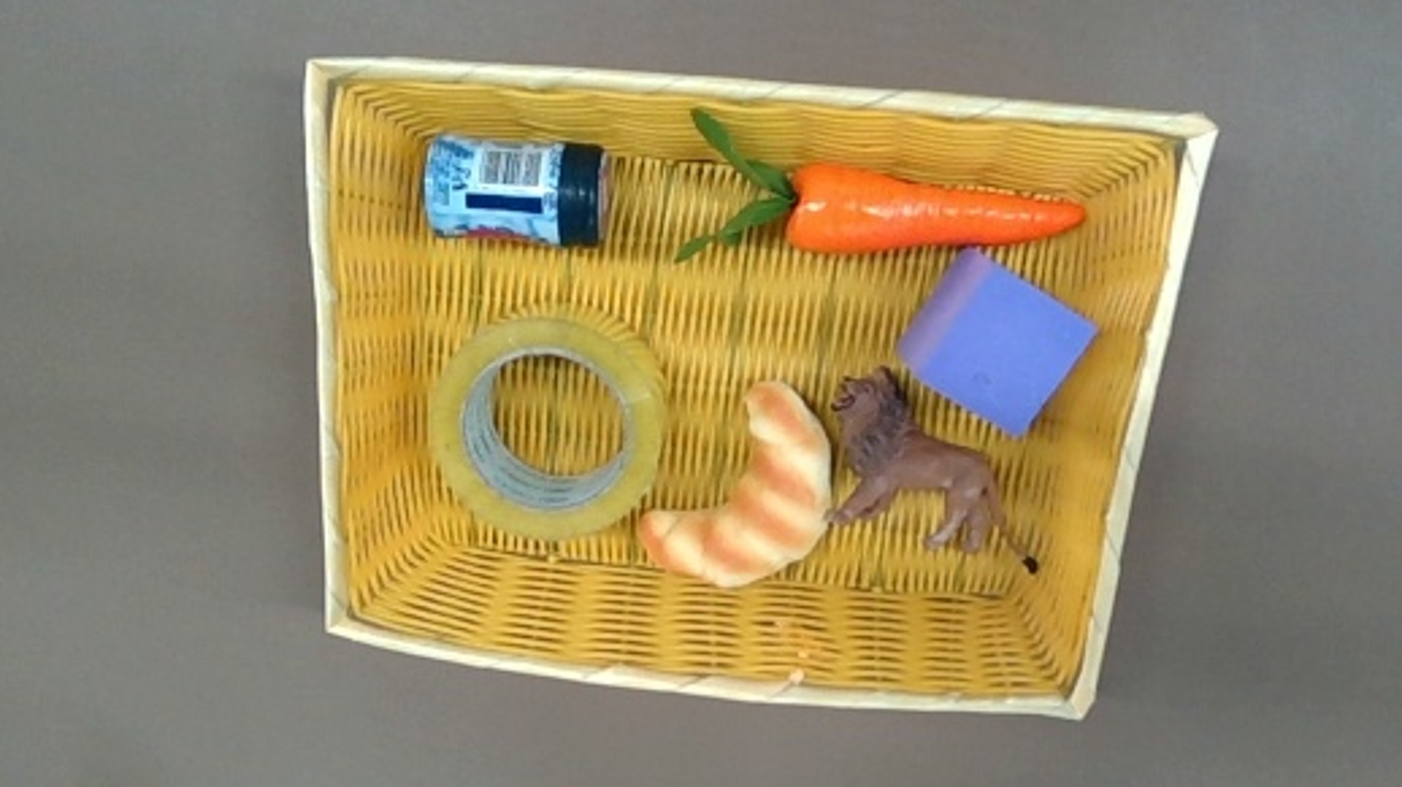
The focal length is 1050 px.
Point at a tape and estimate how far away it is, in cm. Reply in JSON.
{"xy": [531, 504], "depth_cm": 52.1}
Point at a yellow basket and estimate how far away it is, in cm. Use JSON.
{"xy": [880, 620], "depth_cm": 56.0}
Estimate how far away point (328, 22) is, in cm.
50.1
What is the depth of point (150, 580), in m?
0.588
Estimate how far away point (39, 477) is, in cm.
57.2
